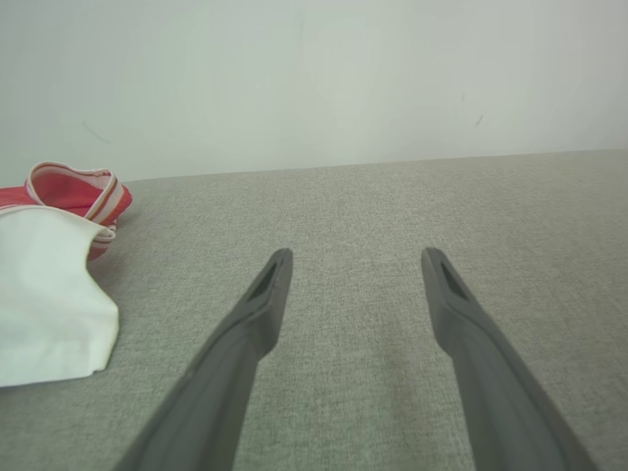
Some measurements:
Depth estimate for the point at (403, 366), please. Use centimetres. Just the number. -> 13.7
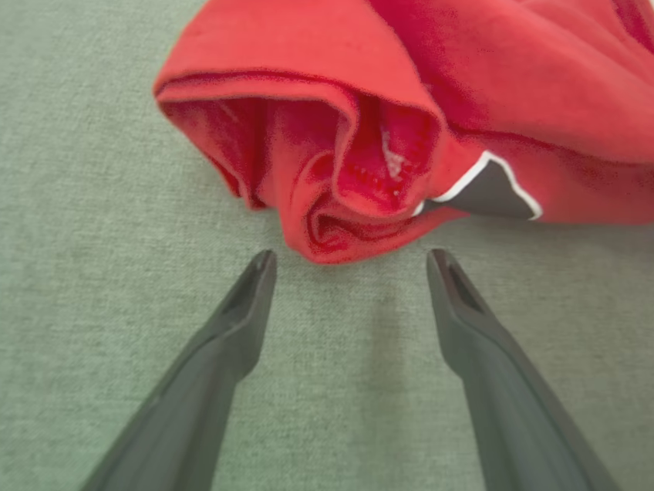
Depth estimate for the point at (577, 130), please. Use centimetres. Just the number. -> 10.8
